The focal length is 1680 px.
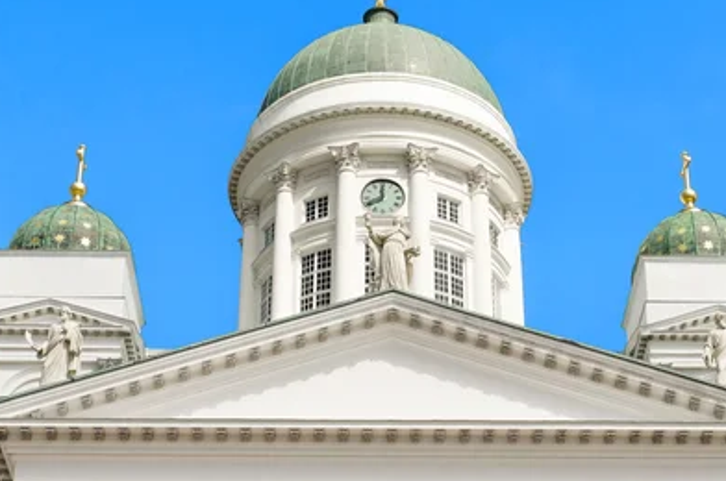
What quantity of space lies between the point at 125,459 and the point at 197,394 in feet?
5.80

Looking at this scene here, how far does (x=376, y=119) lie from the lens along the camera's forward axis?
46.4 metres

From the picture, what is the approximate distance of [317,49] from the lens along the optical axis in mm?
49747

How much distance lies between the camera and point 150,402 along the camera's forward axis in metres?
30.7

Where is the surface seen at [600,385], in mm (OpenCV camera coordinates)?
(4388, 2680, 30799)

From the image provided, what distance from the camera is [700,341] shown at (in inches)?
1646

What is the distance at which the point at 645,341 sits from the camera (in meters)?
41.7

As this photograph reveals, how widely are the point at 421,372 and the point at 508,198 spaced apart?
57.6 feet

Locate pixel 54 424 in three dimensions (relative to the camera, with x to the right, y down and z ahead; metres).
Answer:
(-5.53, 3.30, 30.11)

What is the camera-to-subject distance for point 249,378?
30986 mm

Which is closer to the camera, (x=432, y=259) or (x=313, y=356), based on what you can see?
(x=313, y=356)

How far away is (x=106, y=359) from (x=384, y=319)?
11.6 meters

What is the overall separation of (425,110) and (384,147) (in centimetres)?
162

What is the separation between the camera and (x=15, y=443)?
3023 centimetres

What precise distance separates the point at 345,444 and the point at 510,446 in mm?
2981

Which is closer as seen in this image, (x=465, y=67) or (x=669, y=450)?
(x=669, y=450)

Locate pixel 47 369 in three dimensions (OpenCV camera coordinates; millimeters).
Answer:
(-5991, 2443, 31889)

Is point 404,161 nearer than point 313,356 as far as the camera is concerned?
No

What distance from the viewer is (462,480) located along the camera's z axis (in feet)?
98.8

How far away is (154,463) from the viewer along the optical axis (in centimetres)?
3024

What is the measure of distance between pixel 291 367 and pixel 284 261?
46.9 feet
